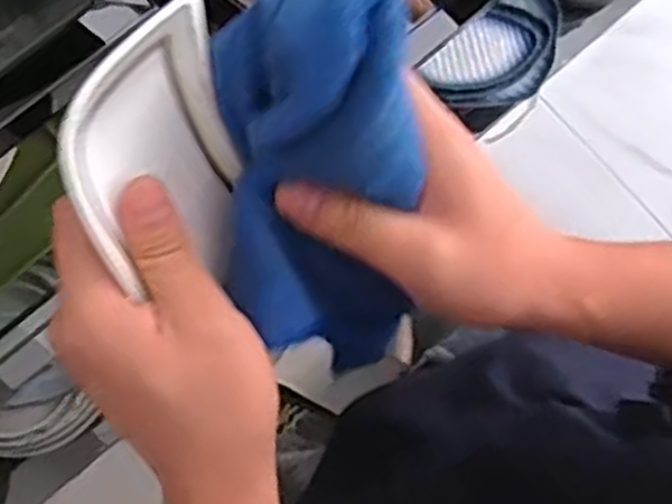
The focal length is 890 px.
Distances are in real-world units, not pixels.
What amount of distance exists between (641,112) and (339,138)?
145.2cm

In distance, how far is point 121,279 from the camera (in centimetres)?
31.1

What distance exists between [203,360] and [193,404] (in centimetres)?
1.6

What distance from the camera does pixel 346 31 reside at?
0.273 metres

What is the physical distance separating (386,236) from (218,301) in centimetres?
7.0

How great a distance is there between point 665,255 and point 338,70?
0.179 m

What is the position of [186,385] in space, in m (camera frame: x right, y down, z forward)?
(-0.053, 0.045, 0.308)

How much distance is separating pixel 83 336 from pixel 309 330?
0.300 feet

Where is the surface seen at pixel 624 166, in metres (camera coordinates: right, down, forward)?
(0.487, -0.154, 1.608)

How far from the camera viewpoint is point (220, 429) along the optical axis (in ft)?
1.041

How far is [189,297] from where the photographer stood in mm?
313

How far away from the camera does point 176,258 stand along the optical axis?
319 mm

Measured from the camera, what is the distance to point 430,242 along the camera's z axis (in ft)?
1.130

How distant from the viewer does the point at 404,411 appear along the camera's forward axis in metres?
0.535

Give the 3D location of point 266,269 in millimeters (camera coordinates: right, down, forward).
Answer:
(-29, 6, 347)

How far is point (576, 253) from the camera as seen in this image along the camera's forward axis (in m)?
0.376

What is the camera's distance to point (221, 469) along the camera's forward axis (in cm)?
32.1
